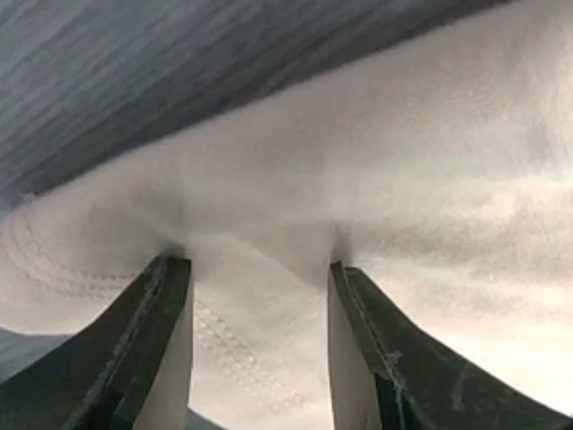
Q: Point x=348, y=278 or point x=483, y=328, which one's closer?
A: Point x=348, y=278, it seems.
Q: What is the Euclidean distance between point x=348, y=278 and point x=407, y=169? (Unit: cm) Roughly is fine.
A: I'd say 2 cm.
Q: Check whether the distance from the camera to point x=569, y=37 is below 5.4 cm.
A: nope
Q: Which object has the greater depth, point x=206, y=238 or point x=407, y=169?
A: I think point x=206, y=238.
Q: Say the depth of point x=185, y=91. (Unit: cm) Roughly is fine.
A: 12 cm from the camera.
